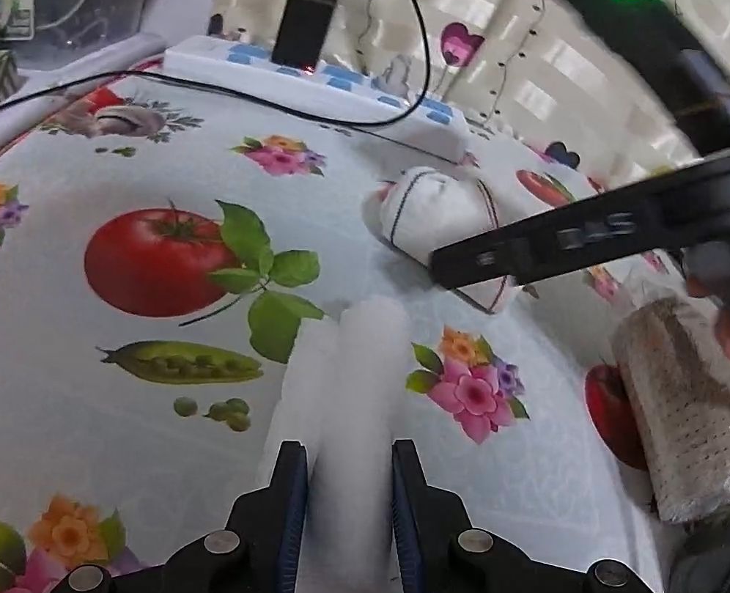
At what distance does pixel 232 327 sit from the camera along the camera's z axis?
0.164m

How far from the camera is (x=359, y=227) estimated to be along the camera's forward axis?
238mm

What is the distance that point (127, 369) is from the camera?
0.136 m

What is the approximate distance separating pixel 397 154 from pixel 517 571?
0.304m

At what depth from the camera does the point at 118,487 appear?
0.108 m

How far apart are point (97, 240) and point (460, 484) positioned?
17.8 centimetres

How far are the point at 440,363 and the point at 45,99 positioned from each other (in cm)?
32.8

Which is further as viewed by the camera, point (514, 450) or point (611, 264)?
point (611, 264)

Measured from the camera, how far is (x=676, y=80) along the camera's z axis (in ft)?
0.334

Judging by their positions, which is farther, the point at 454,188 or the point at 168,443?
the point at 454,188

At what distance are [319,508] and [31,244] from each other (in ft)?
0.531

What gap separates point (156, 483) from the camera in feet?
0.373

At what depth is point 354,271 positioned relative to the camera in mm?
211

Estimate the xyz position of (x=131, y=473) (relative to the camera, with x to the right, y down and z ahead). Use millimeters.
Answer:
(-69, 51, 113)

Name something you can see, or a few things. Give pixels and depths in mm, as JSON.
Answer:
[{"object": "sock", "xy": [442, 215], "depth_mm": 199}, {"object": "tablecloth", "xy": [52, 449], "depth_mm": 107}, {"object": "white power strip", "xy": [331, 89], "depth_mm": 321}, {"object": "black charger", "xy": [303, 24], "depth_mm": 305}, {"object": "rolled white cloth", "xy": [346, 426], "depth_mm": 120}]

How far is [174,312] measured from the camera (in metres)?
0.159

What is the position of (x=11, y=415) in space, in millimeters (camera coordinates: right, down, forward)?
(-112, 35, 107)

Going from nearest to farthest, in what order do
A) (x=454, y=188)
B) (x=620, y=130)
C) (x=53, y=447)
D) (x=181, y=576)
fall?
(x=181, y=576)
(x=53, y=447)
(x=454, y=188)
(x=620, y=130)
